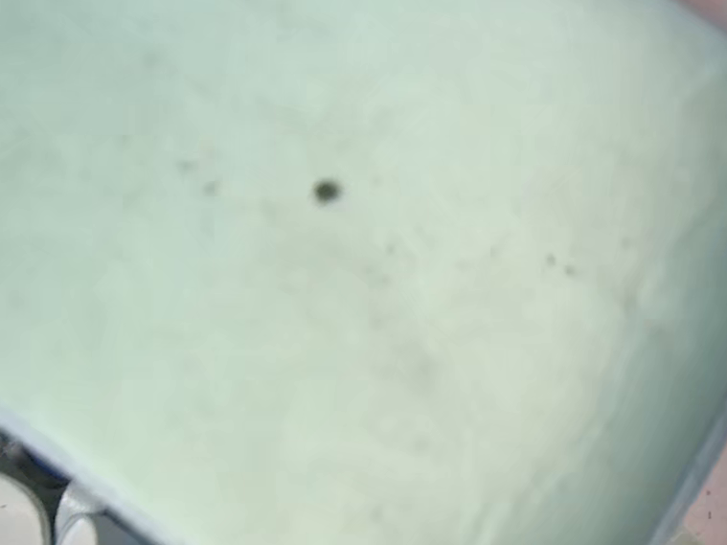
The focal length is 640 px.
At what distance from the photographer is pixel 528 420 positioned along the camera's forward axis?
6.0 centimetres

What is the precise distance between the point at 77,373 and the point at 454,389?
0.043 m

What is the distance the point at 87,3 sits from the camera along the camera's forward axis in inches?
3.87

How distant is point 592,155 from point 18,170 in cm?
6.9

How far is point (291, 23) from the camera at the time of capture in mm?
88

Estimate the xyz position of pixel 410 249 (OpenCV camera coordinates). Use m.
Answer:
(0.006, -0.002, 0.071)

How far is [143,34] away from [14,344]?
38 mm

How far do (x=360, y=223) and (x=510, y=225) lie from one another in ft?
0.055

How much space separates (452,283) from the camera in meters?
0.067

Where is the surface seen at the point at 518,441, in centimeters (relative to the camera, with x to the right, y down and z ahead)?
(1.5, 1.5, 5.9)

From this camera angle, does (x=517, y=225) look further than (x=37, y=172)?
No

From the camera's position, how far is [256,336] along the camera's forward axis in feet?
0.241

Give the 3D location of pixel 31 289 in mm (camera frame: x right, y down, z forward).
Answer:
(-36, 3, 86)

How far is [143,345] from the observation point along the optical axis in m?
0.078

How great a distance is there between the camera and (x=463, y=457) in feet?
0.199

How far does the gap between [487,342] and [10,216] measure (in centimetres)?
6.0

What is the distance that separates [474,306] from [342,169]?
23mm

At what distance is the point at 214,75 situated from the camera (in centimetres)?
8.9

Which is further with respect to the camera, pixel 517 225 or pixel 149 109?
pixel 149 109

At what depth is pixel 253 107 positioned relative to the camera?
8.5 cm
